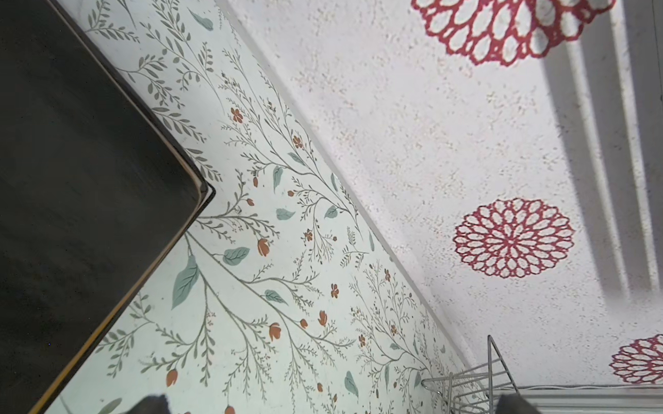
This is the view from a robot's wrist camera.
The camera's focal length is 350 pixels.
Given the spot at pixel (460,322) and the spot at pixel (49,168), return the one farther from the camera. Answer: The spot at pixel (460,322).
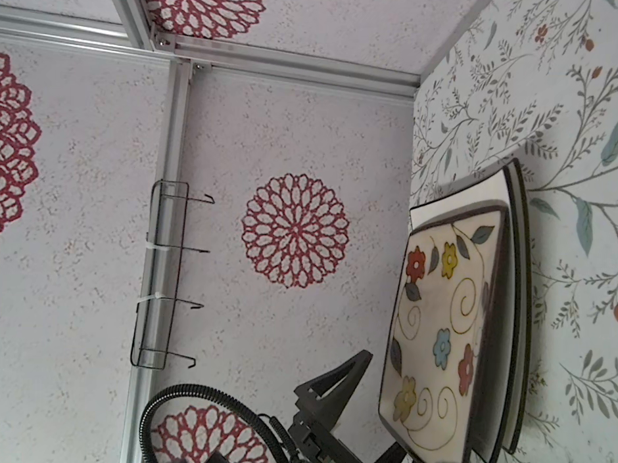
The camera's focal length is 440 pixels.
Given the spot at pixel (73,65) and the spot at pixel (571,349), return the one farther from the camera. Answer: The spot at pixel (73,65).
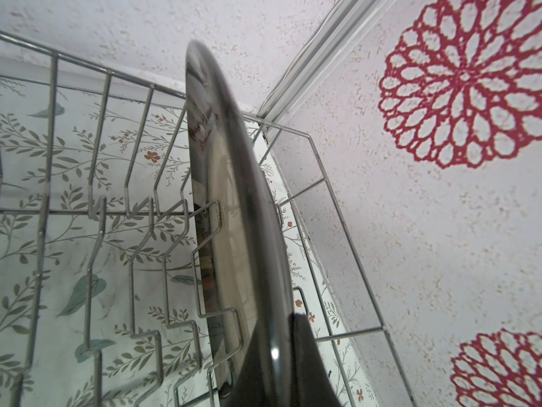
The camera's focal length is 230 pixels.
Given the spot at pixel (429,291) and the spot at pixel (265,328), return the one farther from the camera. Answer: The spot at pixel (429,291).
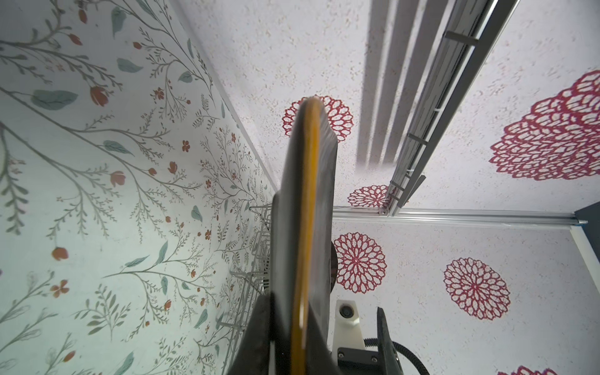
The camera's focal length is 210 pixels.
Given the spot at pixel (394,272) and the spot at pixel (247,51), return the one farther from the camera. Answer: The spot at pixel (394,272).
